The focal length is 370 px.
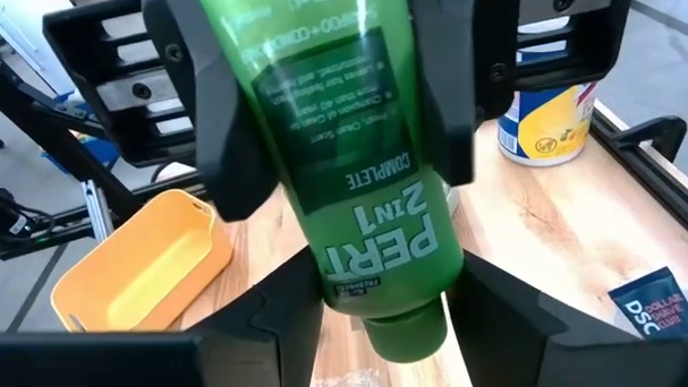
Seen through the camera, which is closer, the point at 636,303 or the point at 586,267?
the point at 636,303

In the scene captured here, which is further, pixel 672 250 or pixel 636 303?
pixel 672 250

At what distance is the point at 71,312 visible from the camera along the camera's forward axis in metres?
0.449

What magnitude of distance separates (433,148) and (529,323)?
0.035 metres

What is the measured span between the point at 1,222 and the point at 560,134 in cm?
90.4

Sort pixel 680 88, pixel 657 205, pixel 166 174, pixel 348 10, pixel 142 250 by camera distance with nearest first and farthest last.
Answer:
pixel 348 10 < pixel 657 205 < pixel 142 250 < pixel 166 174 < pixel 680 88

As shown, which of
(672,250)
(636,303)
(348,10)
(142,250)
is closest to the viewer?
(348,10)

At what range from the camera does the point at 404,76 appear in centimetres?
6.9

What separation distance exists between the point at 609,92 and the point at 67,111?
216.4cm

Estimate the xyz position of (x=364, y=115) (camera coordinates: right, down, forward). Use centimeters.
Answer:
(0.4, -1.5, 6.9)

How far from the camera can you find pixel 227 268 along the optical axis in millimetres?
515

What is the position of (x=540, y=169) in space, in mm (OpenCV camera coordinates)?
(256, -32, 471)

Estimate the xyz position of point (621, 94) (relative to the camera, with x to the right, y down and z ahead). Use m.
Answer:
(1.354, -0.483, 1.744)

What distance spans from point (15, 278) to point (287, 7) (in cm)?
290.6

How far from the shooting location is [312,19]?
0.063m

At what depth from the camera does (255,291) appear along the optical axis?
0.073 metres

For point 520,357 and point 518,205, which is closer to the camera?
point 520,357

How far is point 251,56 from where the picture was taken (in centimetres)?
6.8

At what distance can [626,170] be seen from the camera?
430 millimetres

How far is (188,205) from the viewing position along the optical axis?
1.781 feet

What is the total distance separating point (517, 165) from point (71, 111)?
0.620 meters

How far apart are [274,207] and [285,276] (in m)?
0.505

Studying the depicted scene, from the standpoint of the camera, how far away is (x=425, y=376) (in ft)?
1.126
